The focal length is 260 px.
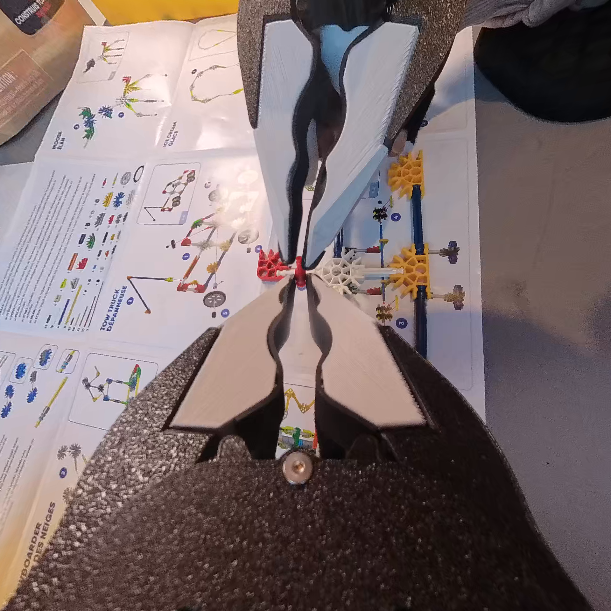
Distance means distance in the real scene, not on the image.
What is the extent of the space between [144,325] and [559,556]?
280 millimetres

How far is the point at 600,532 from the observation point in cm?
11.8

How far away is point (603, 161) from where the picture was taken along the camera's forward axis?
16.2 cm

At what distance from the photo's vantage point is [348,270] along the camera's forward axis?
17.6 cm

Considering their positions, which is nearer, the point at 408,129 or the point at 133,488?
the point at 133,488

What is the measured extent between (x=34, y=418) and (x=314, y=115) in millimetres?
300

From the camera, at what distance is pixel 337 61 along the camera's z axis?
0.122 m

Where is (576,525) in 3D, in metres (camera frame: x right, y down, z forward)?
(0.127, 0.103, 0.120)

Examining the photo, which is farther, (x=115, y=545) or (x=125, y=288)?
(x=125, y=288)

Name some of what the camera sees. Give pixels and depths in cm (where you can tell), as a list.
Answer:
- unfolded instruction sheet (138, 231): 23.6 cm
- white snowflake connector (339, 271): 18.1 cm
- white rod (287, 271)
- red connector (269, 266): 19.0 cm
- dark blue rod (420, 312): 15.8 cm

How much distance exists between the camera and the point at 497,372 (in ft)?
0.473

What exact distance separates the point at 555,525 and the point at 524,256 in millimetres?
140

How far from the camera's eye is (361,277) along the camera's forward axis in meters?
0.171

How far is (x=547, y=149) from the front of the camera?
172 millimetres

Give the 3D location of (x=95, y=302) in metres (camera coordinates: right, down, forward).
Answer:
(-0.183, -0.003, 0.224)

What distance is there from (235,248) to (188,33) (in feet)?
0.953

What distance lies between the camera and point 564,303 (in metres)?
0.146

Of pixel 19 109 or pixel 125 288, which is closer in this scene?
pixel 125 288
